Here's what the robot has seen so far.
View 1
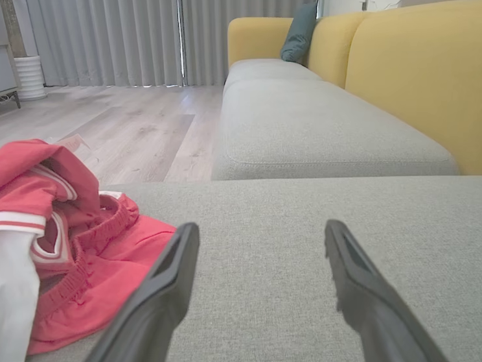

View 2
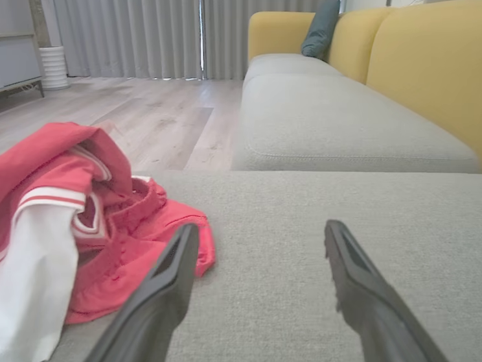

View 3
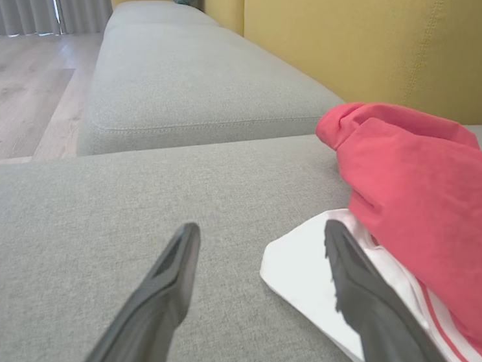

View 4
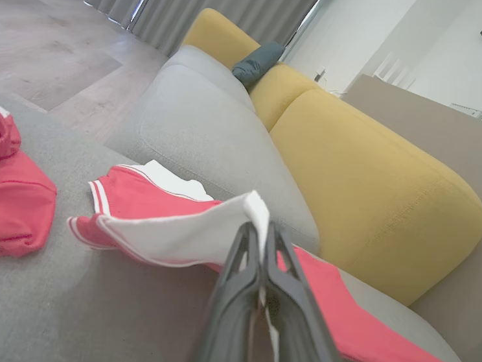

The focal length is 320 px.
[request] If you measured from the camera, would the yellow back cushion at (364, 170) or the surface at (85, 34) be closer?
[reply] The yellow back cushion at (364, 170)
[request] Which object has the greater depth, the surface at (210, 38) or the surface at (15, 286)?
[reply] The surface at (210, 38)
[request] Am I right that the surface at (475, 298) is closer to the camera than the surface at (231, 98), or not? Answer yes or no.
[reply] Yes
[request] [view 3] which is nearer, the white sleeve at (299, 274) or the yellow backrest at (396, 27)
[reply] The white sleeve
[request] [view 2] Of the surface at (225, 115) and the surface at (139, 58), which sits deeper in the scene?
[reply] The surface at (139, 58)
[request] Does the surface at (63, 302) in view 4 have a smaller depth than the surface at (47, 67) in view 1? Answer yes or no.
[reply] Yes
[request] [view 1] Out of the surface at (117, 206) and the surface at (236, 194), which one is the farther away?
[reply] The surface at (236, 194)
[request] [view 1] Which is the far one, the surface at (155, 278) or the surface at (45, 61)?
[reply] The surface at (45, 61)
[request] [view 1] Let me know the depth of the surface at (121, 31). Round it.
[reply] 12 feet
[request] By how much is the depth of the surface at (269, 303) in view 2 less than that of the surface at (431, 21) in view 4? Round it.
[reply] 5 feet
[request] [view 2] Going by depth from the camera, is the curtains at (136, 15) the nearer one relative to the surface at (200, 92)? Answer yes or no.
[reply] No
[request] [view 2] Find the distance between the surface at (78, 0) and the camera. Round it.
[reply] 12 feet
